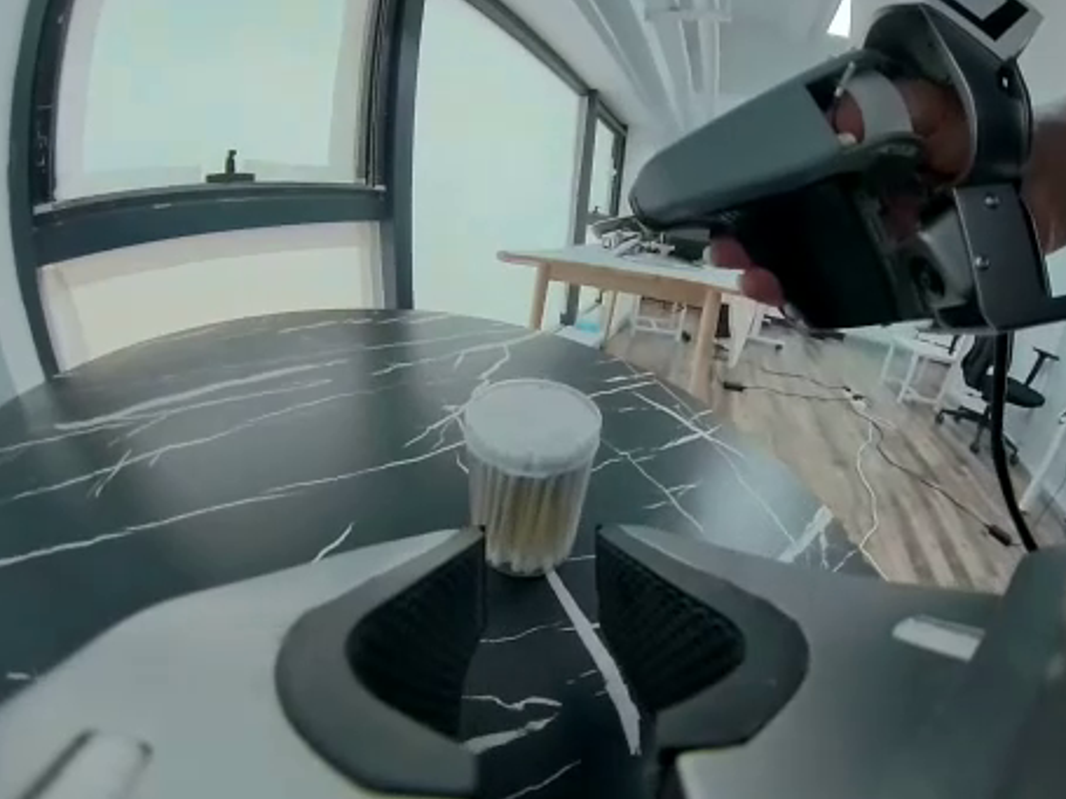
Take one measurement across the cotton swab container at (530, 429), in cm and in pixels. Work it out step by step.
True span ≈ 4.6 cm
Opposite edges: (469, 477), (589, 477)
Span in the image = 589 − 469 = 120 px
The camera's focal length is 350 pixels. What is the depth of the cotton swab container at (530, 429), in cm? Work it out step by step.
Depth = focal length × true span ÷ span in the image = 350 × 4.6 ÷ 120 = 13.4 cm
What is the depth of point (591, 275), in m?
1.09
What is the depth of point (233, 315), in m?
0.69
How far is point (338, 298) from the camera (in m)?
0.98
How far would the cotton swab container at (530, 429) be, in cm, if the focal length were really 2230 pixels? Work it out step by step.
Depth = focal length × true span ÷ span in the image = 2230 × 4.6 ÷ 120 = 85.5 cm
